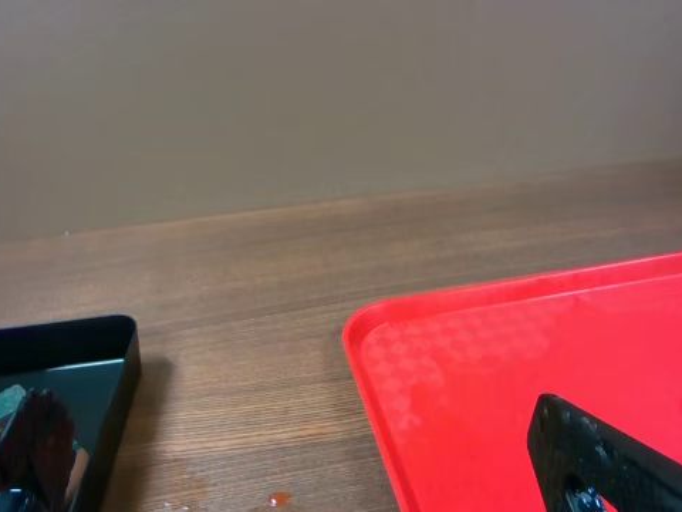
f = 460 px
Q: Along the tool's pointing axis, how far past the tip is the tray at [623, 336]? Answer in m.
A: 0.212
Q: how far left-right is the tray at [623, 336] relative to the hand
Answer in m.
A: 0.242 right
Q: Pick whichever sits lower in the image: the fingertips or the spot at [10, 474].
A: the spot at [10, 474]
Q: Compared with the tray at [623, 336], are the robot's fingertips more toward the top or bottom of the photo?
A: bottom
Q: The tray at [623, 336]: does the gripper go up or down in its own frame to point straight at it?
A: down
